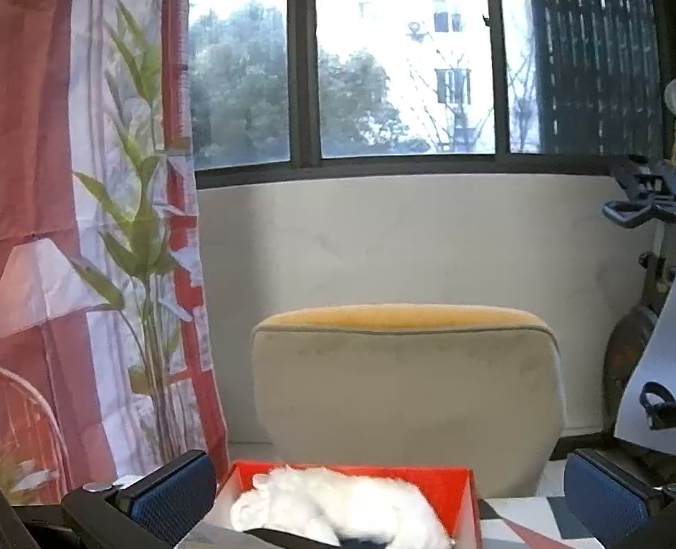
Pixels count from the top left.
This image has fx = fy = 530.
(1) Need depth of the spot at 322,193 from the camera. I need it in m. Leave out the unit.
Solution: 1.94
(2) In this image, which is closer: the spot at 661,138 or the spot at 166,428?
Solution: spot at 166,428
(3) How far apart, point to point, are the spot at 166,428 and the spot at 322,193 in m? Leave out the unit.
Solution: 1.13
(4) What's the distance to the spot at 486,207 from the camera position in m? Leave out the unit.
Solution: 1.89
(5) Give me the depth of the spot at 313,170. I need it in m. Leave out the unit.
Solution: 2.01
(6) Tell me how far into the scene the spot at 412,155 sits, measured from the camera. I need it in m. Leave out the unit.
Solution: 2.01
